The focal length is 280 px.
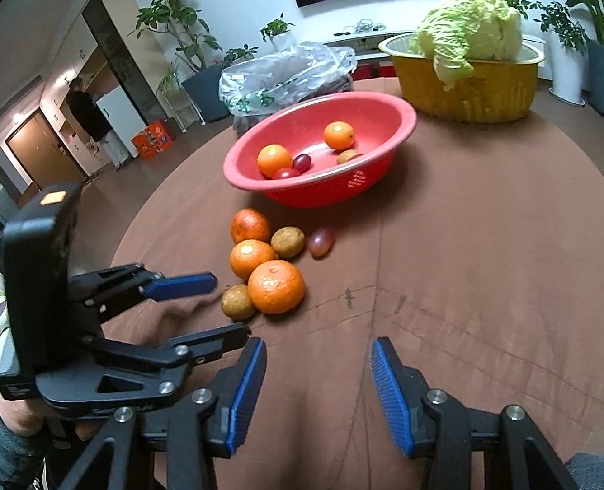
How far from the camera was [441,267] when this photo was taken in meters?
0.175

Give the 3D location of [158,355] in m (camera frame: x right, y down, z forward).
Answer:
(-0.079, 0.057, 0.127)

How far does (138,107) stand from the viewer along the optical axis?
2.643m

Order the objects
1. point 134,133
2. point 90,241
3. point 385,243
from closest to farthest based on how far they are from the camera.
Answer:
point 385,243 < point 90,241 < point 134,133

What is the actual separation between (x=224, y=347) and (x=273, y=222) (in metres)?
0.140

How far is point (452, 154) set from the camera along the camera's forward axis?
0.835 feet

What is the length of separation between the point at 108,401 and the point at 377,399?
0.142 metres

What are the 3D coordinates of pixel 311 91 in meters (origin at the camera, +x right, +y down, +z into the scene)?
(0.011, -0.230, 0.368)

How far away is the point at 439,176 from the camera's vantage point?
0.777 feet

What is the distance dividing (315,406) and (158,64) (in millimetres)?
3233

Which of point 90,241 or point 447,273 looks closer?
point 447,273

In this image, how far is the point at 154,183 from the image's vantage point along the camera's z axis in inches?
78.03

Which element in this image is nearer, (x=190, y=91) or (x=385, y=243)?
(x=385, y=243)

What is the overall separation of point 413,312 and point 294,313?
8.2cm

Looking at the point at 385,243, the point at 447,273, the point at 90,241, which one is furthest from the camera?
the point at 90,241

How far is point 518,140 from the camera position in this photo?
0.781ft

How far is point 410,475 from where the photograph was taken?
3.80 inches

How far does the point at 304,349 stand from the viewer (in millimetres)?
171

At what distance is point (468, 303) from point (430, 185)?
125 mm

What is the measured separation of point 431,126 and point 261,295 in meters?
0.295

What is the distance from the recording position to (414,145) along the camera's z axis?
0.285 metres

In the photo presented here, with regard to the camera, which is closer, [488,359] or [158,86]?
[488,359]

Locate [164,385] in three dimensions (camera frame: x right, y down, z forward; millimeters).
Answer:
(-68, 66, 110)
